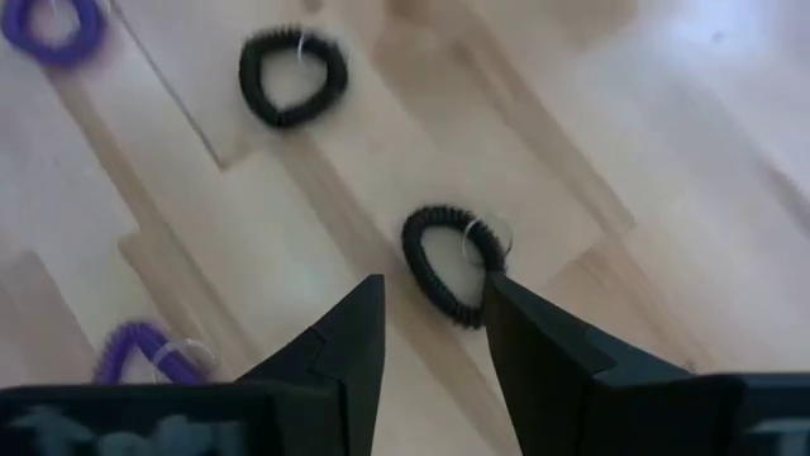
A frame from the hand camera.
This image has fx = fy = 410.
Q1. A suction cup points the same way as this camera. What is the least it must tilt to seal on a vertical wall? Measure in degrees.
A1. 81 deg.

